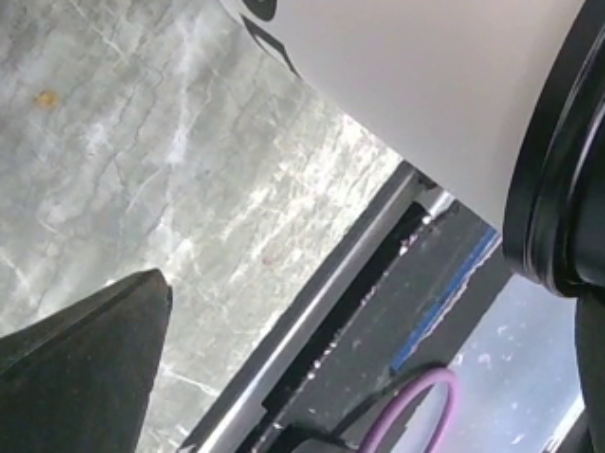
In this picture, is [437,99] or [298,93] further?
[298,93]

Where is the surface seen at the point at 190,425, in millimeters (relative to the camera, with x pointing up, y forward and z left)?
(-71, 275, 39)

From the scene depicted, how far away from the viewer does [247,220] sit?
9.32 inches

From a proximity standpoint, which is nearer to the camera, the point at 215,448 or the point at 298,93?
the point at 298,93

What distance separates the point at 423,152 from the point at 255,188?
4.07 inches

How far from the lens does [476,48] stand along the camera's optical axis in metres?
0.116

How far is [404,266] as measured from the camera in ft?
1.056

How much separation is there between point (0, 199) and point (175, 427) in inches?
4.84

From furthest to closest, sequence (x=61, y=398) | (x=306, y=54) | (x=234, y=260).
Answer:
(x=234, y=260), (x=306, y=54), (x=61, y=398)

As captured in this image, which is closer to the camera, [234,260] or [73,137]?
[73,137]

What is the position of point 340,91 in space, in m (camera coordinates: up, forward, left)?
(0.028, 0.152, -0.008)

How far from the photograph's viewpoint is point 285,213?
0.249 meters

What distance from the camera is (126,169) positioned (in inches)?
7.66

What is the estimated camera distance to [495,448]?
1.901ft

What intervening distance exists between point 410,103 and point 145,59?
0.077m

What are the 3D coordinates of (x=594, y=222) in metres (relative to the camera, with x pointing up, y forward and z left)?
(0.001, 0.110, -0.045)

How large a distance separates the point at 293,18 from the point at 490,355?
0.343 metres

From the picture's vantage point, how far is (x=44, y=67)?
0.542 ft

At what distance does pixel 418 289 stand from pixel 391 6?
0.226 metres

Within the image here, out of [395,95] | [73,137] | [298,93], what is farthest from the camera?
[298,93]

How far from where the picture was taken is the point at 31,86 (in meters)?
0.166

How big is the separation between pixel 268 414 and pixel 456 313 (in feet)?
0.385

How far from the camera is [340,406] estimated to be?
34.4 centimetres
